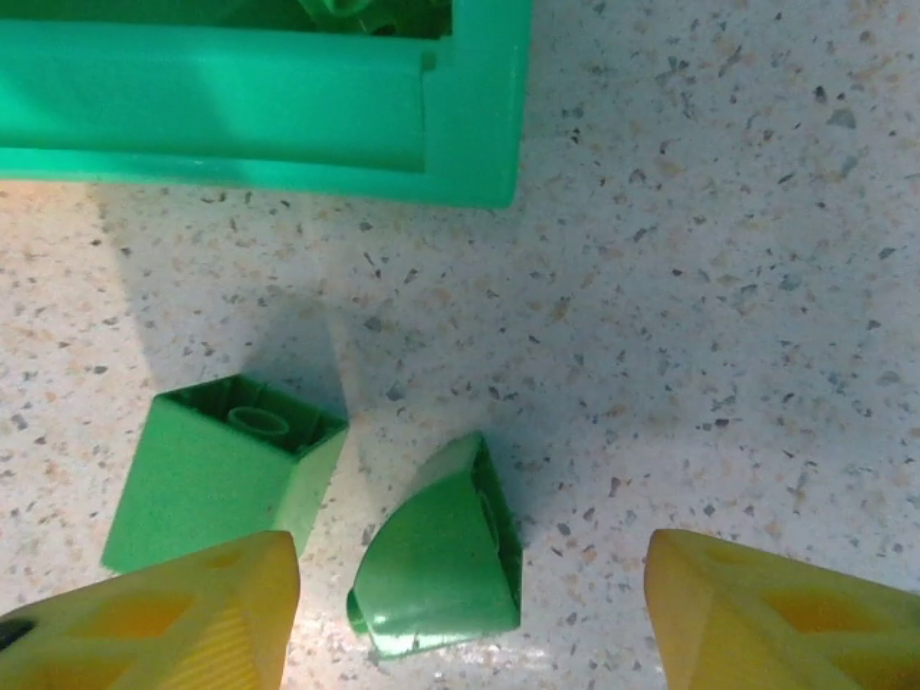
(1) Drawing a vertical line through the small green curved plastic brick at [440, 562], how many of the green square plastic brick at [216, 482] and the small green curved plastic brick at [440, 562] lie strictly to its left in the picture: one or none?
Solution: one
(2) If a tag for the gripper must sit beside it facing the green square plastic brick at [216, 482], should it go on the gripper's left or right side?
Solution: left
(3) Turning the image 90 degrees clockwise, in which half would the green plastic bin at [259, 101] land, bottom or top?
Solution: top
